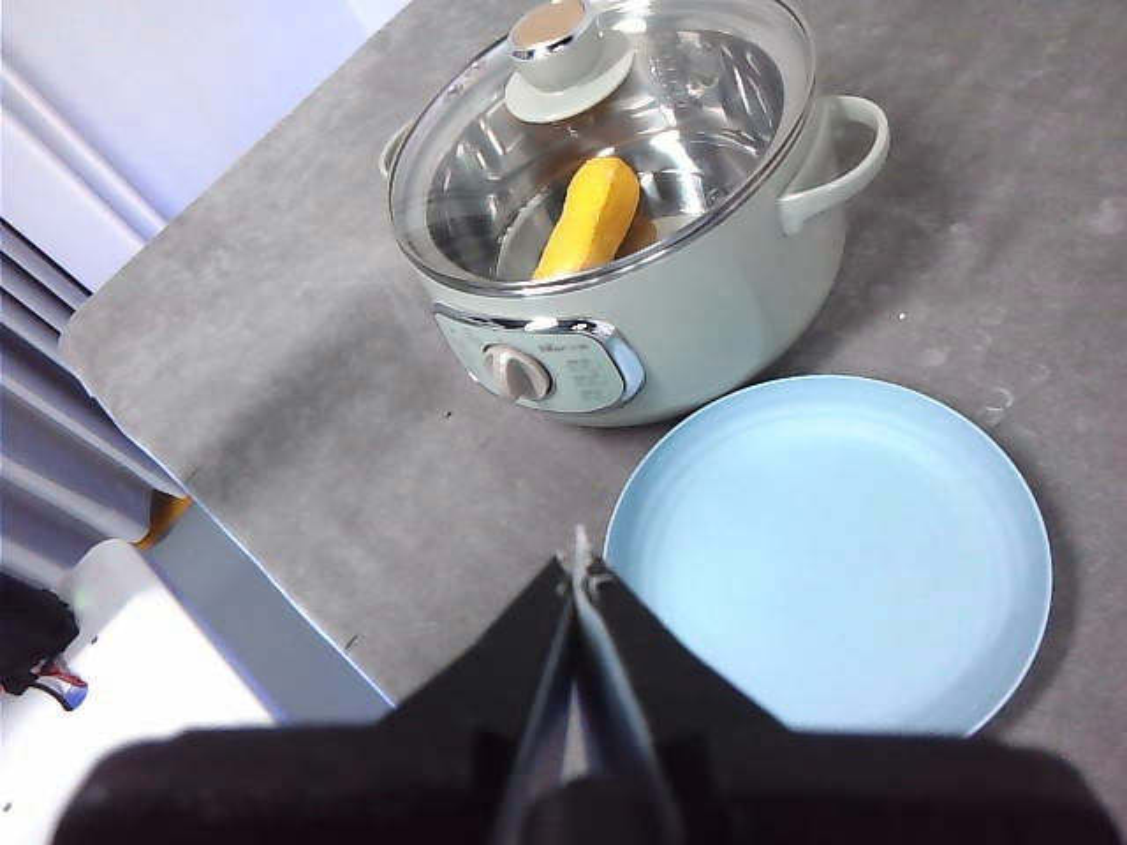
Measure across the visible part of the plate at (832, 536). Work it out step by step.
True size ≈ 19.2 cm
Edge pixels: (685, 418), (1015, 685)
Size in the image = √((1015 − 685)² + (685 − 418)²) = 424 px
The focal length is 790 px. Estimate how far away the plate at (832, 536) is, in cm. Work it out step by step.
Depth = focal length × true size ÷ size in the image = 790 × 19.2 ÷ 424 = 35.8 cm
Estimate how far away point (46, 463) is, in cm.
142.4
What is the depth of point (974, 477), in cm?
37.5
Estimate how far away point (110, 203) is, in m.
1.313
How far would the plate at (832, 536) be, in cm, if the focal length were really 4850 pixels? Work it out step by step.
Depth = focal length × true size ÷ size in the image = 4850 × 19.2 ÷ 424 = 219.6 cm
